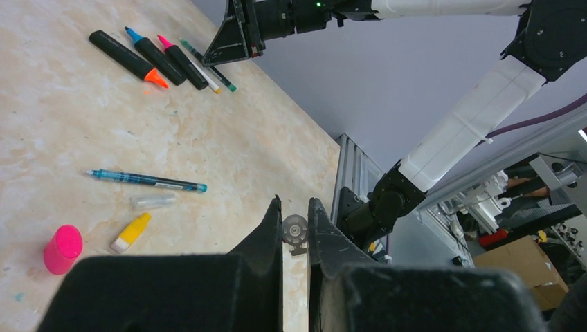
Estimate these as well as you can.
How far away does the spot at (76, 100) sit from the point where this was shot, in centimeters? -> Depth: 30.3cm.
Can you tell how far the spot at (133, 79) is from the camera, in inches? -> Approximately 14.7in.
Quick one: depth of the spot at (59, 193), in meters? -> I'd estimate 0.246m.
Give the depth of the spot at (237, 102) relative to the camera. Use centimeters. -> About 51.2cm from the camera.
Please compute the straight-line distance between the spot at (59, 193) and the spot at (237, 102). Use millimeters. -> approx 311mm
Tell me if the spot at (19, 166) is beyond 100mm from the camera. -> yes
